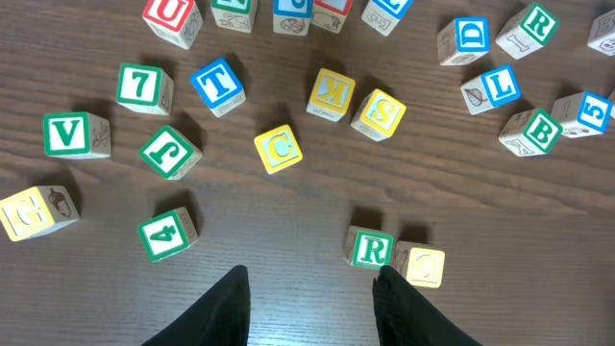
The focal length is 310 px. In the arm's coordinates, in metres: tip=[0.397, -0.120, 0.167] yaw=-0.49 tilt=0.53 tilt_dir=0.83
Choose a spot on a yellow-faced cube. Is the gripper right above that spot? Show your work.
Yellow-faced cube: at (423, 266)
Where the gripper would land: (279, 224)
Gap right in the picture ≈ 0.114 m
Gap up in the picture ≈ -0.031 m
Picture right, in the arm's axes = (cos(yaw), sin(yaw)) = (cos(-0.49), sin(-0.49)) = (0.882, -0.471)
Picture up, in the arm's axes = (-sin(yaw), cos(yaw)) = (0.471, 0.882)
Move = gap right × picture right + gap up × picture up = 0.114 × (0.882, -0.471) + (-0.031) × (0.471, 0.882) = (0.086, -0.081) m
Target = tip + move = (0.397, -0.120) + (0.086, -0.081) = (0.483, -0.201) m
Length of the move = √(0.086² + (-0.081)²) = 0.118 m
Lined up (within 0.02 m)? 0.118 ≥ 0.02, so no
